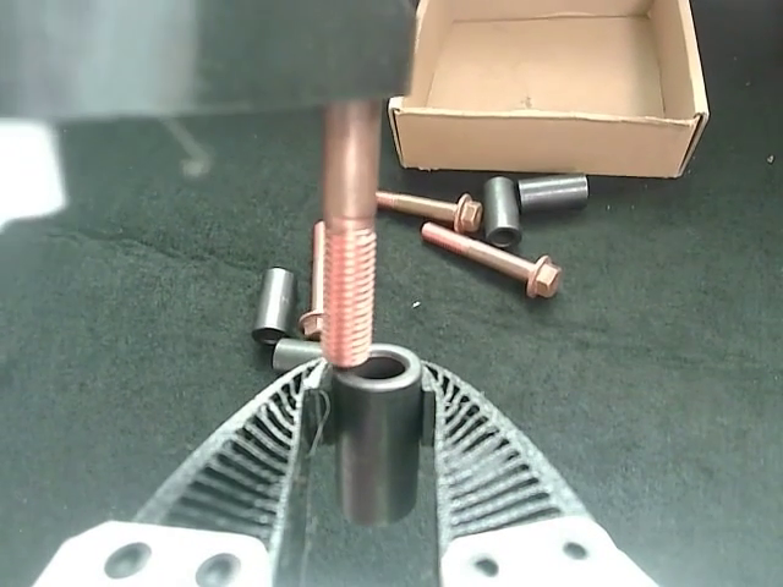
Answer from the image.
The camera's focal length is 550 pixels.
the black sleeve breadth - 20 millimetres
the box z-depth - 276 millimetres
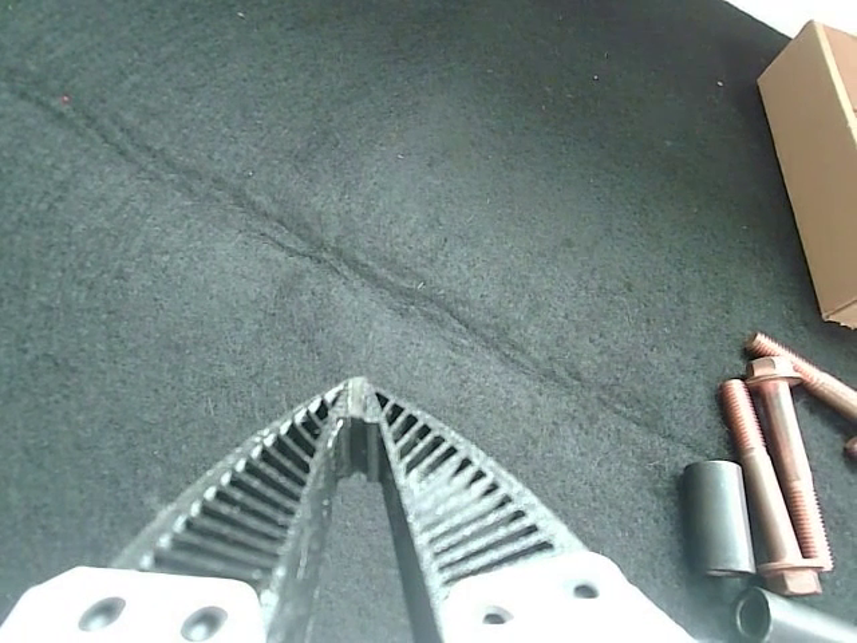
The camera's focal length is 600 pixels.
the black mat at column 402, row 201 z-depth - 224 millimetres
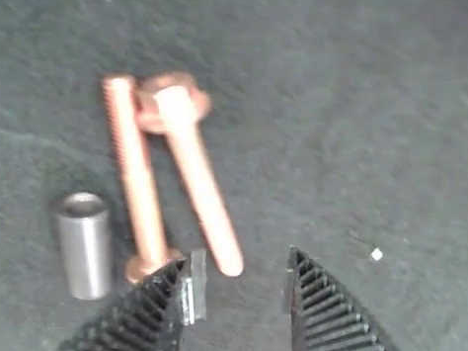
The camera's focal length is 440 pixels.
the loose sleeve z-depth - 154 millimetres
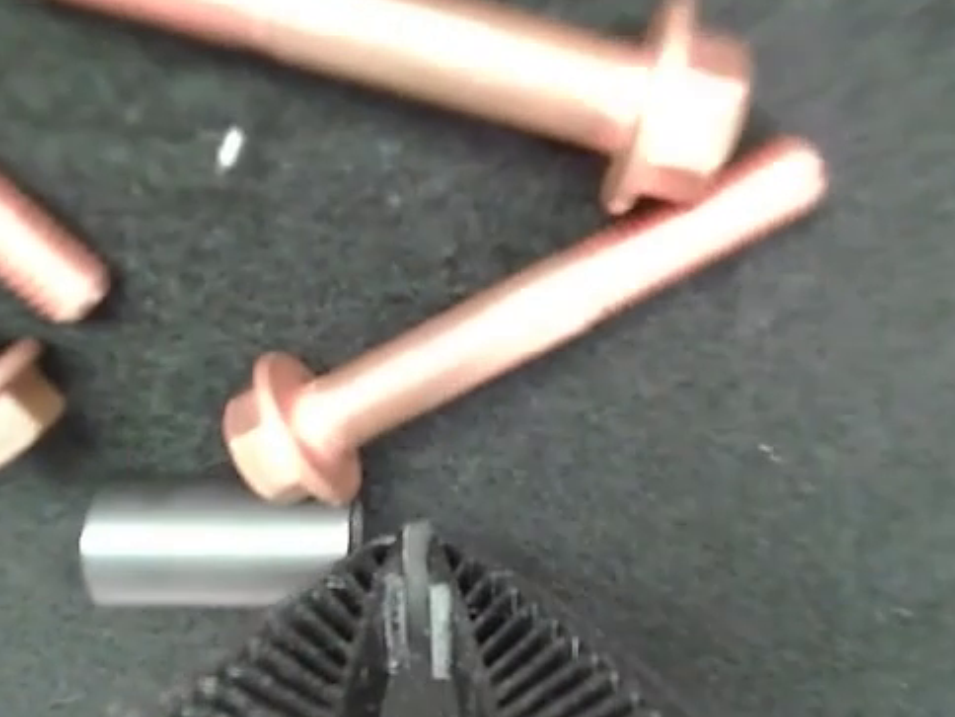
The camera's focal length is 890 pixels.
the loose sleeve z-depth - 121 millimetres
